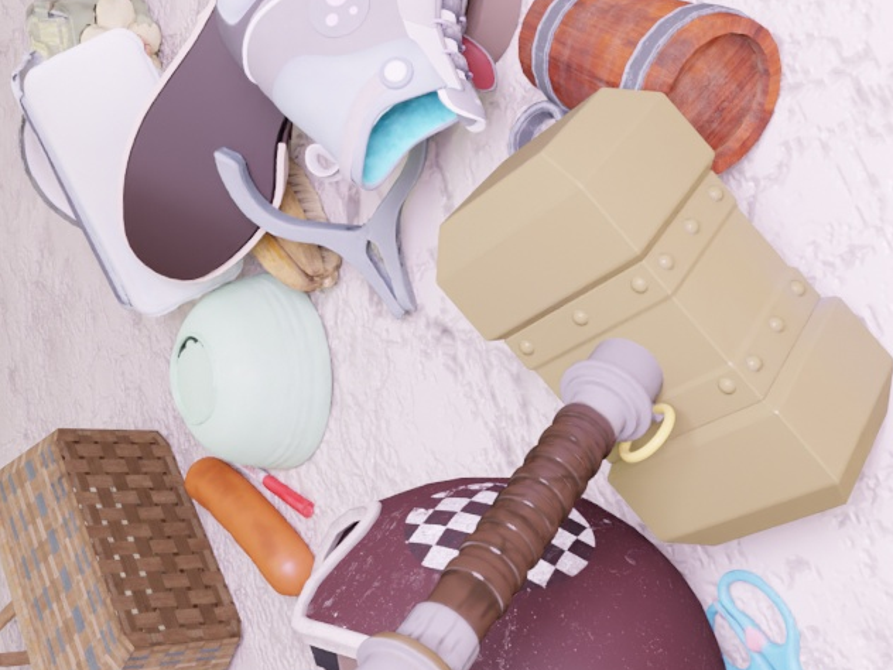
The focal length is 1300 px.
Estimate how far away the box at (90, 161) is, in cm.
96.8
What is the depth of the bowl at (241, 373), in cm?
96.3
